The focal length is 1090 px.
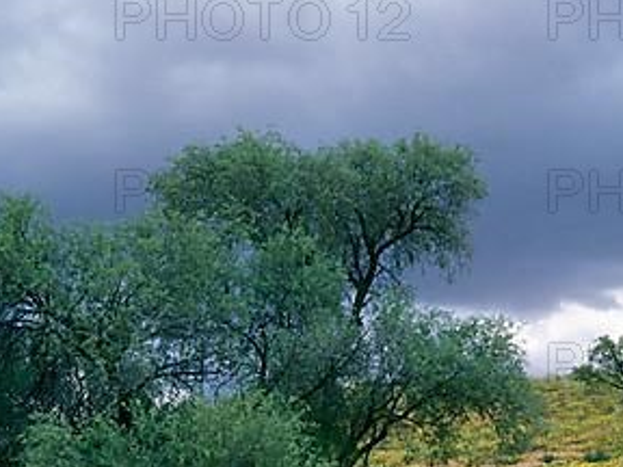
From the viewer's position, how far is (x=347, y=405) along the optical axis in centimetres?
2688

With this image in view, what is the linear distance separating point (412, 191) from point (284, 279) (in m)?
6.69

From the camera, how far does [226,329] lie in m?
24.7

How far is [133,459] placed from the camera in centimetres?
1987

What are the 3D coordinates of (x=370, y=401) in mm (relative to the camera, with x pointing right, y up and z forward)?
(1457, -4112, 26682)

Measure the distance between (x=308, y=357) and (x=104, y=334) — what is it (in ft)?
17.8

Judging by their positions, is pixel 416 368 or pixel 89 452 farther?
pixel 416 368

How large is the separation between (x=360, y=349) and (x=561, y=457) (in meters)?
8.04

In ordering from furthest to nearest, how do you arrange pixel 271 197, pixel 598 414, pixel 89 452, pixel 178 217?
pixel 598 414 → pixel 271 197 → pixel 178 217 → pixel 89 452

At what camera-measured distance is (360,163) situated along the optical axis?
31.8 meters

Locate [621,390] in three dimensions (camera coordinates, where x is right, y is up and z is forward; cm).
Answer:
(1553, -785, 5432)

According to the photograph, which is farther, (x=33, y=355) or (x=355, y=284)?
(x=355, y=284)

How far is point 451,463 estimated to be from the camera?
107 feet

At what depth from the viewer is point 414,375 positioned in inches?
1014

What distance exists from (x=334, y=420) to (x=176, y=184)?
8.71 meters

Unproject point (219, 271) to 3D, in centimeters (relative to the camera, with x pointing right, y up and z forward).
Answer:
(-208, -86, 2471)

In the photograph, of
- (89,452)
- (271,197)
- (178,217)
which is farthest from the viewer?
(271,197)

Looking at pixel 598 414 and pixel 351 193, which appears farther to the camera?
pixel 598 414

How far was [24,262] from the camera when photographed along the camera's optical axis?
21.9 meters

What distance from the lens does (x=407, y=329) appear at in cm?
2598

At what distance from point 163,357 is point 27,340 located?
9.45 feet

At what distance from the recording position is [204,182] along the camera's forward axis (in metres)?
31.1

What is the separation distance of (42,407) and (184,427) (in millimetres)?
4508
